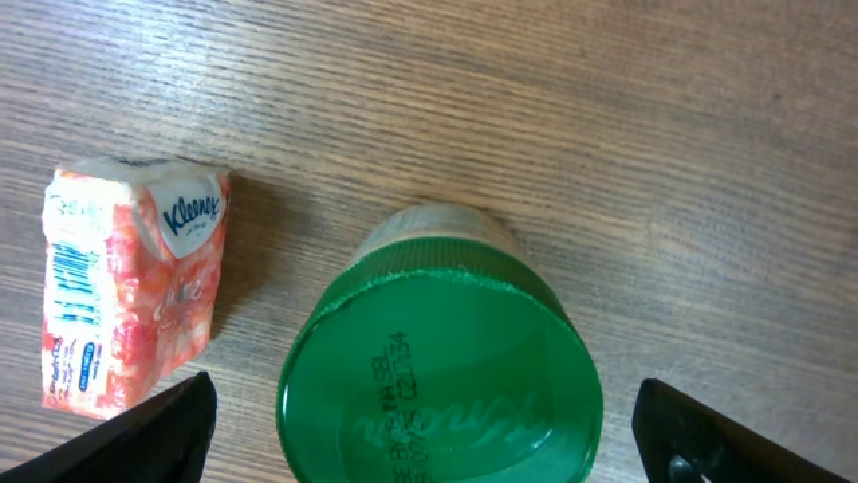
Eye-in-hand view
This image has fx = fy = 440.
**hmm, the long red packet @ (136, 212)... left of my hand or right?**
left

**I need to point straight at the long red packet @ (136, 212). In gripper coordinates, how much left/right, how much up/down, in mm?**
75 millimetres left, then 31 millimetres up

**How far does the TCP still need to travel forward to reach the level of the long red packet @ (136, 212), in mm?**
~32 millimetres

